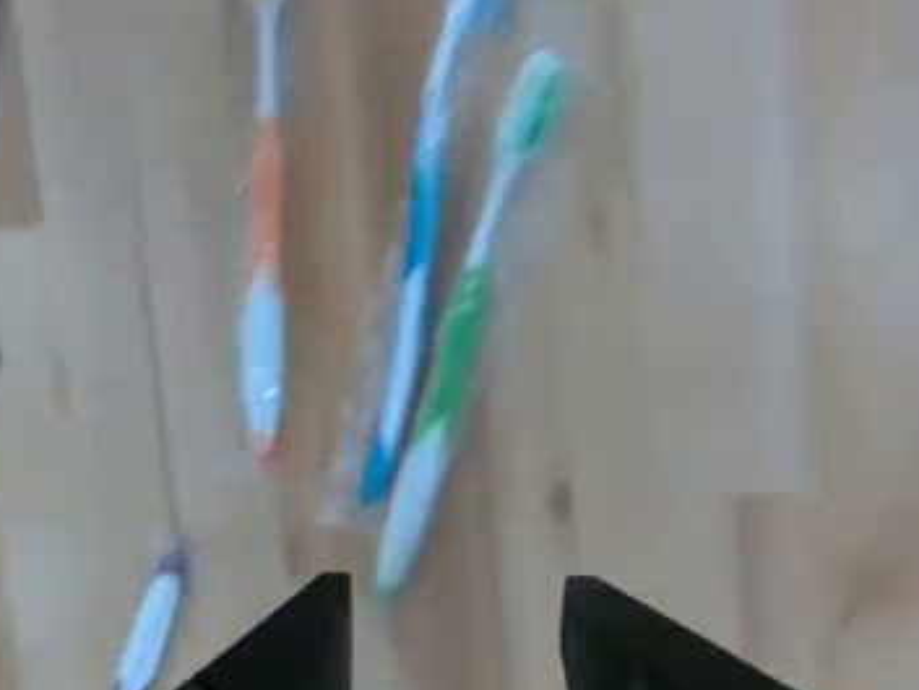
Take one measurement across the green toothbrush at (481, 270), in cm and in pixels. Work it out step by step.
True size ≈ 18.4 cm
Edge pixels: (379, 595), (551, 51)
Size in pixels = √((551 − 379)² + (595 − 51)²) = 571 px
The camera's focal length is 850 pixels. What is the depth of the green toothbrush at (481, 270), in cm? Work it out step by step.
Distance from the camera = focal length × true size / size in pixels = 850 × 18.4 / 571 = 27.4 cm
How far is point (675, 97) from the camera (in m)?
0.246
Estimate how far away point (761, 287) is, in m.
0.246
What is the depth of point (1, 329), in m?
0.341
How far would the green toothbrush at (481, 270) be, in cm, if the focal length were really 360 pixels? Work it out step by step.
Distance from the camera = focal length × true size / size in pixels = 360 × 18.4 / 571 = 11.6 cm
